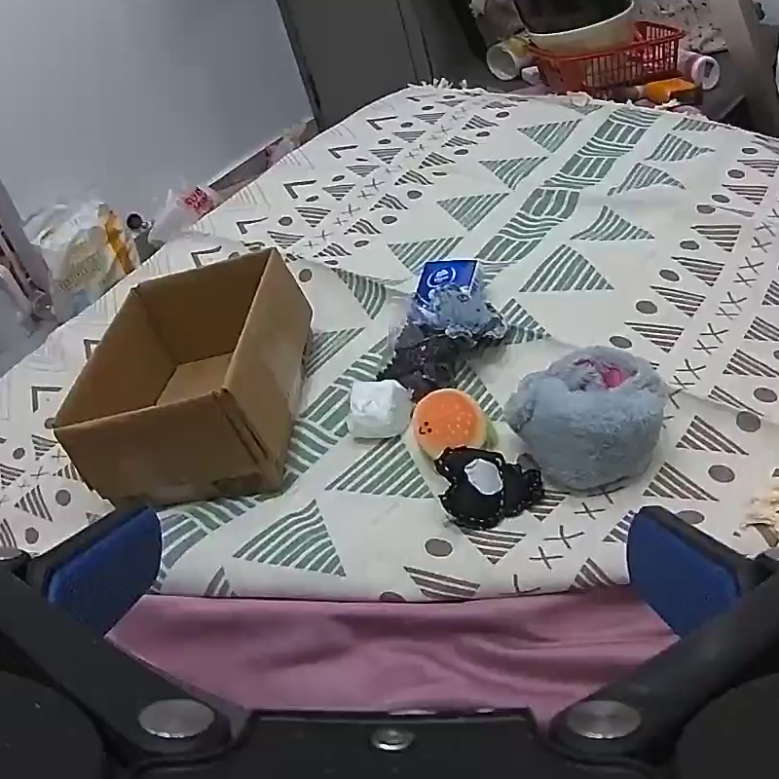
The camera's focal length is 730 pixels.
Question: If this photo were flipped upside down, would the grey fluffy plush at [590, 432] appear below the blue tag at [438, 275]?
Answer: no

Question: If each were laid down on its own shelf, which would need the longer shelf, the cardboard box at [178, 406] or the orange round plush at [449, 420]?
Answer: the cardboard box

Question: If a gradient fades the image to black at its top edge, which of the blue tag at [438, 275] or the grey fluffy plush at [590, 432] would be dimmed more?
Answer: the blue tag

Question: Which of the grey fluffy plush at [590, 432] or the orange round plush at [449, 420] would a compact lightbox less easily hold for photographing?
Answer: the grey fluffy plush

